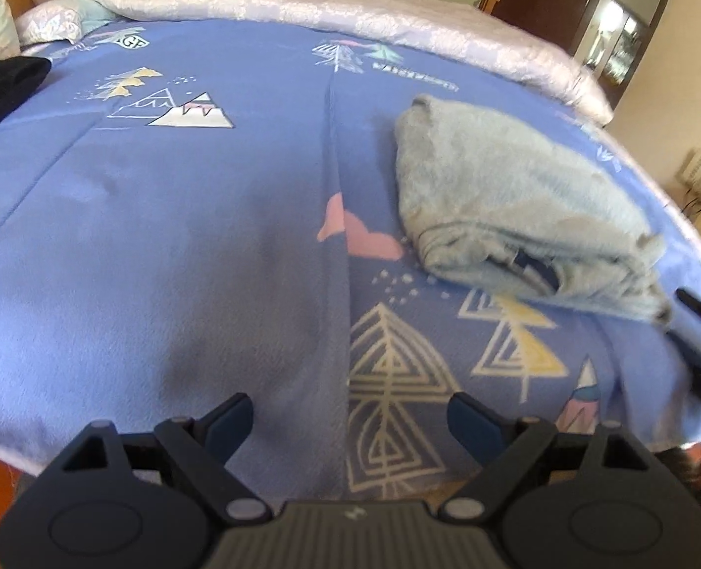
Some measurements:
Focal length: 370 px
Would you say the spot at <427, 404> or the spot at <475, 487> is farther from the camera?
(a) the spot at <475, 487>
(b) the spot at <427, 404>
(b) the spot at <427, 404>
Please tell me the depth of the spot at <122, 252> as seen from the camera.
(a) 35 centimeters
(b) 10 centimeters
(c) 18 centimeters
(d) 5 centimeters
(c) 18 centimeters
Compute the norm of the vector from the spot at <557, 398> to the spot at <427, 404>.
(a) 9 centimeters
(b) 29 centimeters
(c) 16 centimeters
(a) 9 centimeters
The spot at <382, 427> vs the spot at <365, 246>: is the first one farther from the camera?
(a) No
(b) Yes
(a) No
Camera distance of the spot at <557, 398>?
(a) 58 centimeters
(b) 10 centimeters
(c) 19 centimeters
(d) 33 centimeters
(c) 19 centimeters
